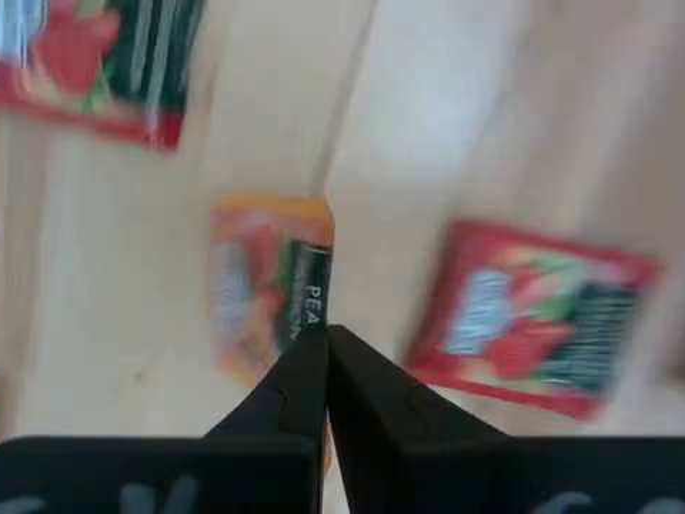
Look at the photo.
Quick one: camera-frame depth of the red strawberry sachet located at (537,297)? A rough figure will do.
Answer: The distance between the camera and the red strawberry sachet located at (537,297) comes out to 16 cm.
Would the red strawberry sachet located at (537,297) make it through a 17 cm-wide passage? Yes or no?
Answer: Yes.
